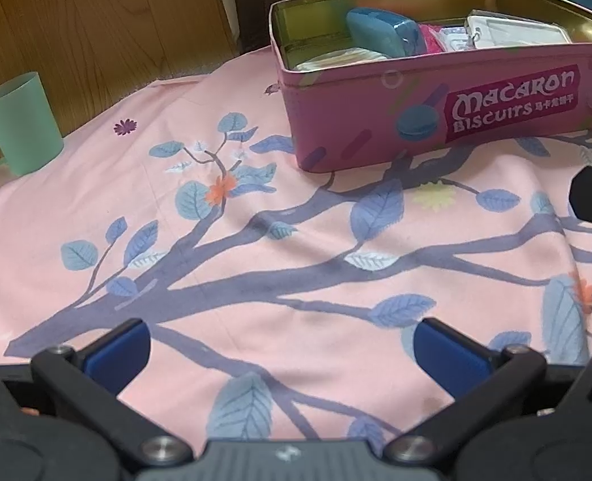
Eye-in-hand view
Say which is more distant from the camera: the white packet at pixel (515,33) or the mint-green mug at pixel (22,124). The mint-green mug
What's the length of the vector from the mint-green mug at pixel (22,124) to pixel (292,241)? Approx. 35.5 cm
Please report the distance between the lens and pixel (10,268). Approx. 26.4 cm
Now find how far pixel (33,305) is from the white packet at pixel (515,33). Approx. 45.1 cm
